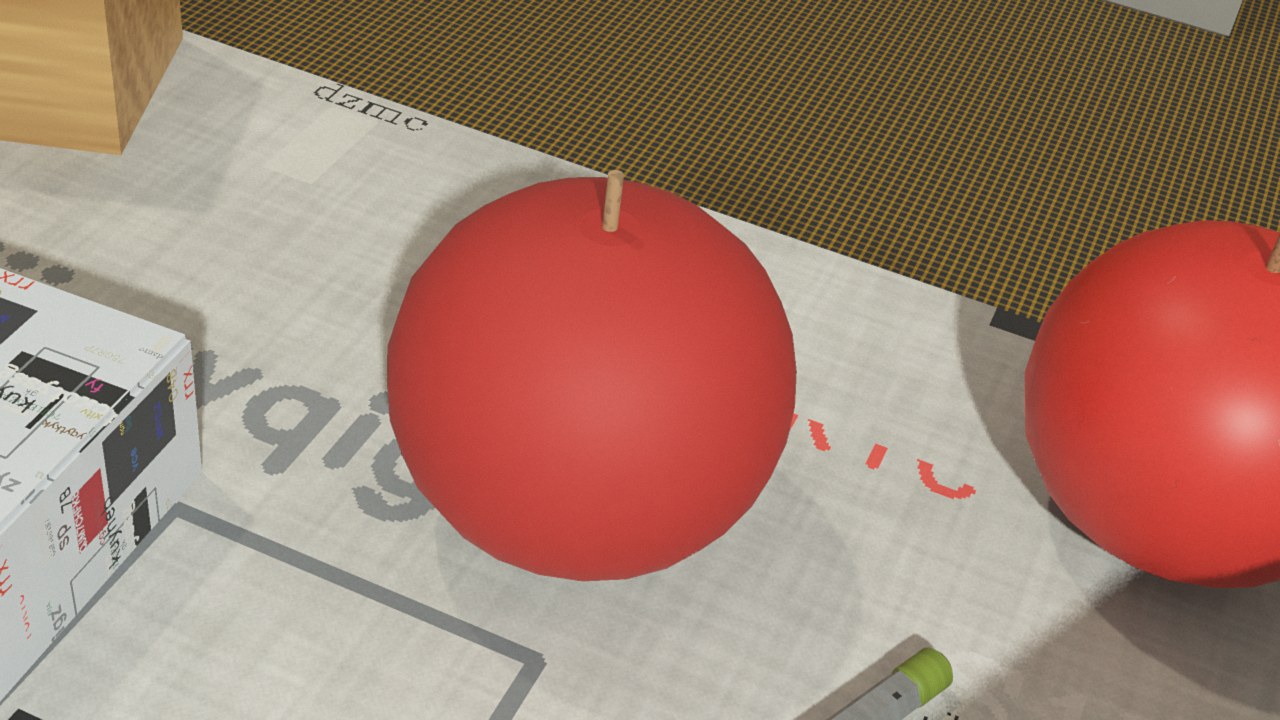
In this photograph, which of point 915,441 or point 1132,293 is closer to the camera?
point 1132,293

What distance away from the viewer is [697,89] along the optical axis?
1.713 metres

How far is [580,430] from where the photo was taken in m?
0.258

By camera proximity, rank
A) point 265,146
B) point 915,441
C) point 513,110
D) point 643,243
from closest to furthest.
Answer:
point 643,243
point 915,441
point 265,146
point 513,110

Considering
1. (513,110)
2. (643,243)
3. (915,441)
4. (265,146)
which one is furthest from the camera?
(513,110)

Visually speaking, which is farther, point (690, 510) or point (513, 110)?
point (513, 110)

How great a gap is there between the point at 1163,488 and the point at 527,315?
110mm

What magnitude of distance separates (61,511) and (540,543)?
76mm

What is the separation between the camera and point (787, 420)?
0.282 m

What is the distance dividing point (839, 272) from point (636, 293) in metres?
0.123

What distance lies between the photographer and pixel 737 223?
38.6 cm

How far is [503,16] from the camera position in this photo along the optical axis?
1781 mm

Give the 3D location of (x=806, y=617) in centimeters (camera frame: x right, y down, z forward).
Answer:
(2.9, 4.5, 29.9)

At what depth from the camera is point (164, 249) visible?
1.171ft

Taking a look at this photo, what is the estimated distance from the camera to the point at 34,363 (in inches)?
10.99

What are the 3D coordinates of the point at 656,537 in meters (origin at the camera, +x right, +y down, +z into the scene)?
(0.003, 0.028, 0.270)

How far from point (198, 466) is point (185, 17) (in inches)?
59.07

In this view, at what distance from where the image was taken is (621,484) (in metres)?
0.261

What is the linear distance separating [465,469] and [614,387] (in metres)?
0.028

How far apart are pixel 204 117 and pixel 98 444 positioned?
144mm

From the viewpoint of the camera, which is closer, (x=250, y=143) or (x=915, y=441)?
(x=915, y=441)

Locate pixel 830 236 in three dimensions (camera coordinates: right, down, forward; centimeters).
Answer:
(17.4, -11.3, 154.6)

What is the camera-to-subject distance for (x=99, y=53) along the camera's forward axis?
1.192ft
